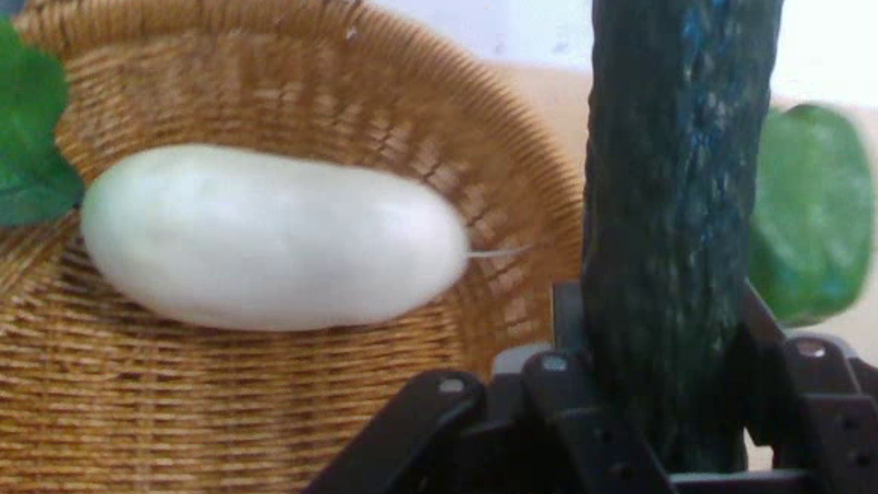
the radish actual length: 0.13 m.
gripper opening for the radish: 0.06 m.
